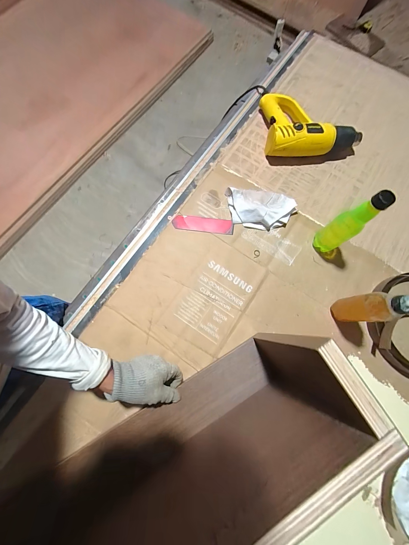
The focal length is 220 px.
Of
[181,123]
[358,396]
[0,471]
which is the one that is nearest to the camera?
[358,396]

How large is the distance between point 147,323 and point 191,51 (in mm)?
1971

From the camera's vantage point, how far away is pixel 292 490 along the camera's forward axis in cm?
20.5

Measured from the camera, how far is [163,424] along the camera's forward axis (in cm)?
43.3

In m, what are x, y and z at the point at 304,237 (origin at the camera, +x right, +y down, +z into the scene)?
(0.253, -0.088, 0.555)

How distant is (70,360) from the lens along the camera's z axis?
1.109 feet

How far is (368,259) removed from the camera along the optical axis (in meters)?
0.541

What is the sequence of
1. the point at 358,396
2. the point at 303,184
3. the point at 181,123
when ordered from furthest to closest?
the point at 181,123, the point at 303,184, the point at 358,396

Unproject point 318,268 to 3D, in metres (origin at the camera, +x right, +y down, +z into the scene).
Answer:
(0.279, -0.009, 0.539)

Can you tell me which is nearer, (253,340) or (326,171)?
(253,340)

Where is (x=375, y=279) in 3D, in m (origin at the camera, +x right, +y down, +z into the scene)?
(0.408, 0.016, 0.525)

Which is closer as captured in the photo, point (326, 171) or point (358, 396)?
point (358, 396)

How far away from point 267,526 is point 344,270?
1.648 feet

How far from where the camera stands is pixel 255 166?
1.986ft

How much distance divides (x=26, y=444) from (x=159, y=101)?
189.8cm

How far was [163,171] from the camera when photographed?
140.6 cm

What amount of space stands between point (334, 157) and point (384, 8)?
1.811m

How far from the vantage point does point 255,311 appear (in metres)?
0.510

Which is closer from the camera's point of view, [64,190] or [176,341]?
[176,341]

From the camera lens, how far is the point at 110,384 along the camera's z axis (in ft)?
1.204

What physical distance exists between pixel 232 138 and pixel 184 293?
0.469 metres

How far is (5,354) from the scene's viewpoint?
0.295 metres

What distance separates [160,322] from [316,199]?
1.659 feet
